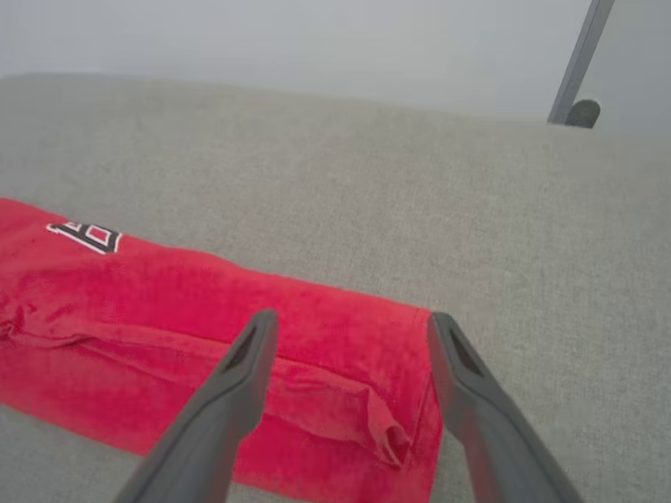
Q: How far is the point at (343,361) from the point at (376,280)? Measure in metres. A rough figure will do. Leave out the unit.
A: 0.07
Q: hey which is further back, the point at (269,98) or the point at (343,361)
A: point at (269,98)
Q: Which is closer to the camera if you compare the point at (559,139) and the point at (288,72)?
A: point at (559,139)
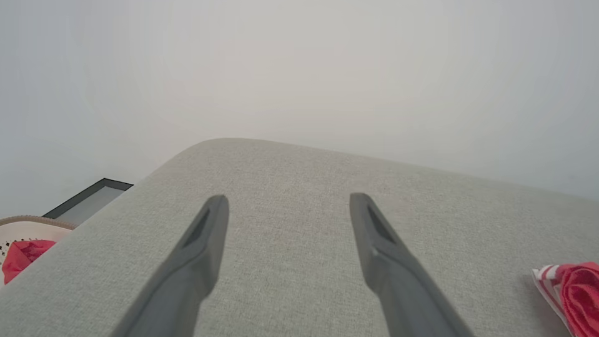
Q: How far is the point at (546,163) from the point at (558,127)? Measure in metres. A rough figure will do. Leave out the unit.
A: 0.08
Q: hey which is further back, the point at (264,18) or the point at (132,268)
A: point at (264,18)
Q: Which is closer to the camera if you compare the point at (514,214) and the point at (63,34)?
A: point at (514,214)
